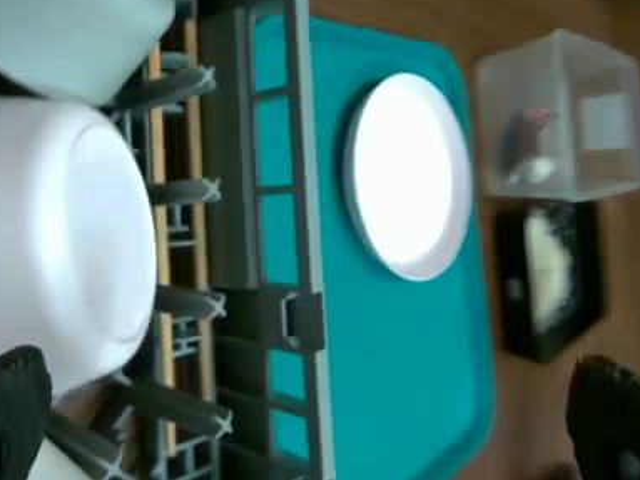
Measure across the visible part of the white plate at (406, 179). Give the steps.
True span ≈ 18.3 cm
Edge pixels: (408, 74), (408, 278)
Span in pixels = 278 - 74 = 204 px
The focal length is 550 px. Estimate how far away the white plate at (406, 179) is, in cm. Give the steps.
Distance from the camera = focal length · true span / span in pixels = 550 · 18.3 / 204 = 49.3 cm
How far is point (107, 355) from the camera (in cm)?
18.1
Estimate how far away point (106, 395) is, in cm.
29.2
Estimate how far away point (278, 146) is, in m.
0.399
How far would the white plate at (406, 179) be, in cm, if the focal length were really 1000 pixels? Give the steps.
Distance from the camera = focal length · true span / span in pixels = 1000 · 18.3 / 204 = 89.7 cm
